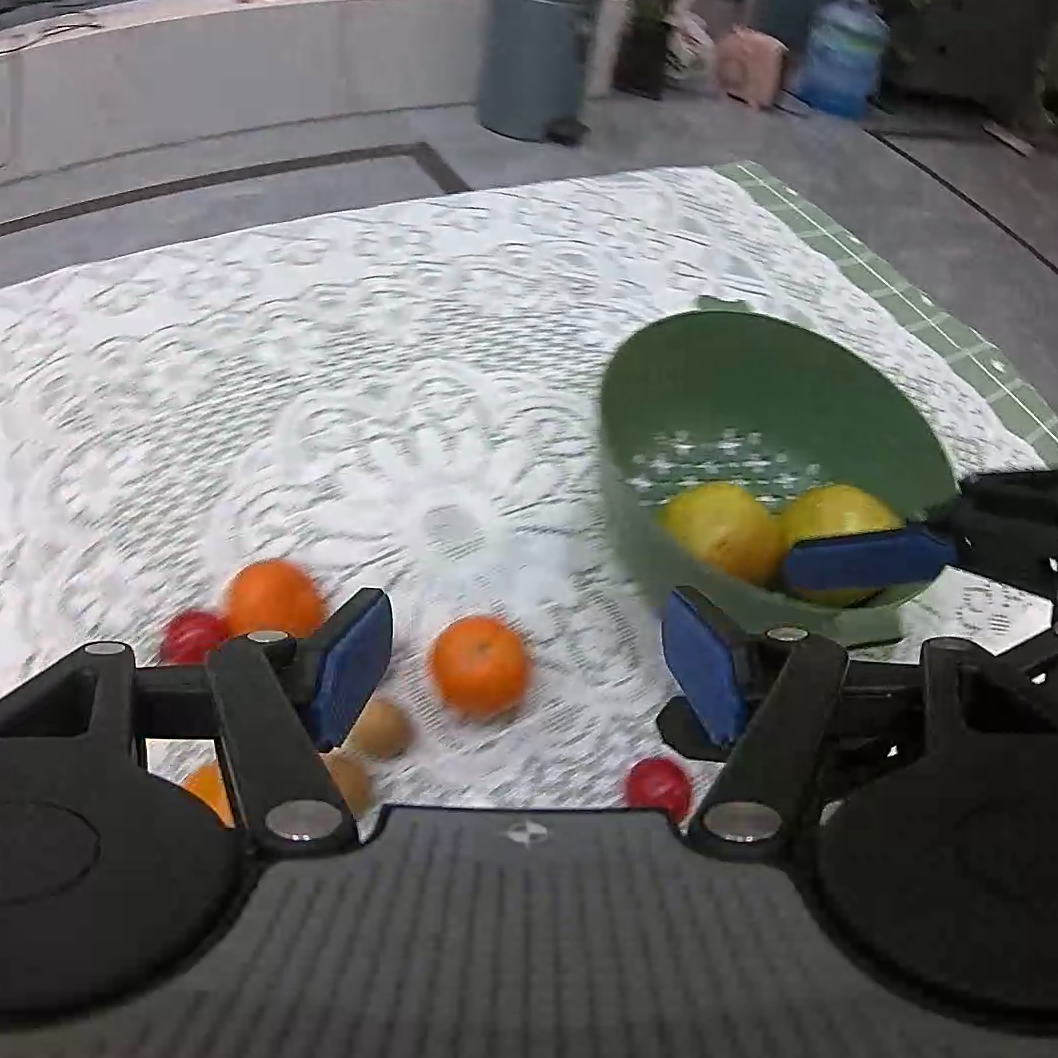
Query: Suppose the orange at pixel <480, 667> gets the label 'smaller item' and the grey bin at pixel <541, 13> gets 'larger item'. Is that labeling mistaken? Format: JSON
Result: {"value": "no"}
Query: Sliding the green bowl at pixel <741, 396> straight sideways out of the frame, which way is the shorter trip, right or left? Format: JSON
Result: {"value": "right"}
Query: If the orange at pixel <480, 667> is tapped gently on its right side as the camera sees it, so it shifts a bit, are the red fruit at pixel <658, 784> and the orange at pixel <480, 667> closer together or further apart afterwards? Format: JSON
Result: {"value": "further apart"}
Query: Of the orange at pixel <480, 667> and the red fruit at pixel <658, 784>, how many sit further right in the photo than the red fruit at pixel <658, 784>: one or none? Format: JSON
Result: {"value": "none"}
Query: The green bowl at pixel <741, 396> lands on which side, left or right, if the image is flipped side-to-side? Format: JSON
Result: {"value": "left"}
